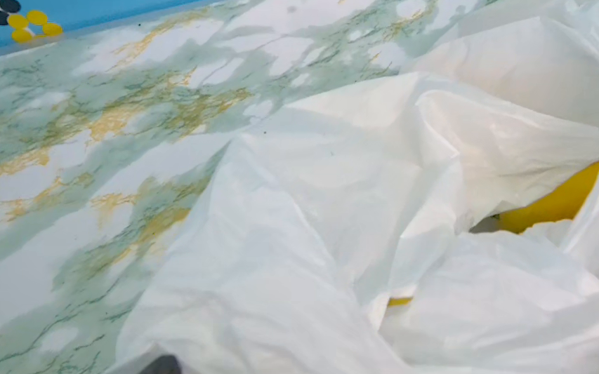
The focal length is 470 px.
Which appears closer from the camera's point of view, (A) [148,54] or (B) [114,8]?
(A) [148,54]

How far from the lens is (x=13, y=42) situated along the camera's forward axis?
47.4 cm

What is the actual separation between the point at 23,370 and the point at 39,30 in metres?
0.29

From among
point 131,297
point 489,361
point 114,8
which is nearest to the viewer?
point 489,361

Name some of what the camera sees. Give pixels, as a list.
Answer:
- fruit [554, 202]
- film [327, 228]

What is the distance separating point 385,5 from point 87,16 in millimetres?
271

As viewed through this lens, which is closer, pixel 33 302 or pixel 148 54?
pixel 33 302

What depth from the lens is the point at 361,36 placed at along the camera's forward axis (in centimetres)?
37.1

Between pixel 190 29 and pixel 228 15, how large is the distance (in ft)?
0.11

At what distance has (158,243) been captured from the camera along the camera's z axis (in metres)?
0.32

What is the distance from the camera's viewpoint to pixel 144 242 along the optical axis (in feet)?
1.04

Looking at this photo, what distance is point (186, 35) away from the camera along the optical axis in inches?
16.16

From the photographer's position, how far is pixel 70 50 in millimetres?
424

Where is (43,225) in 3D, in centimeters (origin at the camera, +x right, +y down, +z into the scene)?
(-14.9, 1.7, 34.0)

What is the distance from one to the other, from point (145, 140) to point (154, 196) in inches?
1.81

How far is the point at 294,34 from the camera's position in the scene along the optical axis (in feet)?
1.27

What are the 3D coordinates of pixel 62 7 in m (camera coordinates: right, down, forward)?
(-0.201, -0.152, 0.455)

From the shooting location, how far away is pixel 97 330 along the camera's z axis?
0.30m
